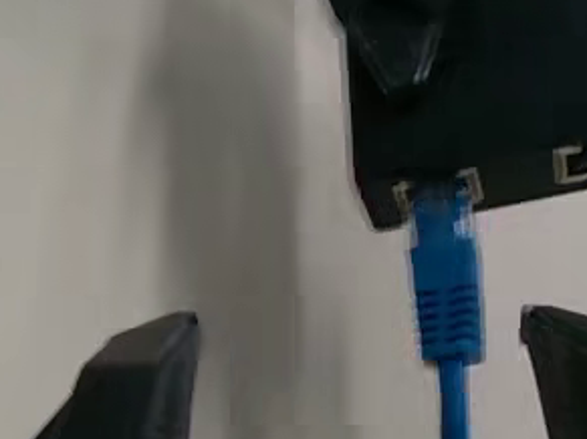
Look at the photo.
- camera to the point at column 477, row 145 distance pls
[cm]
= 14.7
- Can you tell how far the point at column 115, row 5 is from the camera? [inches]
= 11.0
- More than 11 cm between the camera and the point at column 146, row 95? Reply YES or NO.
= YES
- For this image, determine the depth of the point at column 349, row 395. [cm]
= 23.9
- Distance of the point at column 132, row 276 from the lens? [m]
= 0.219
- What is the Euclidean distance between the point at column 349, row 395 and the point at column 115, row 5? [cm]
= 15.6
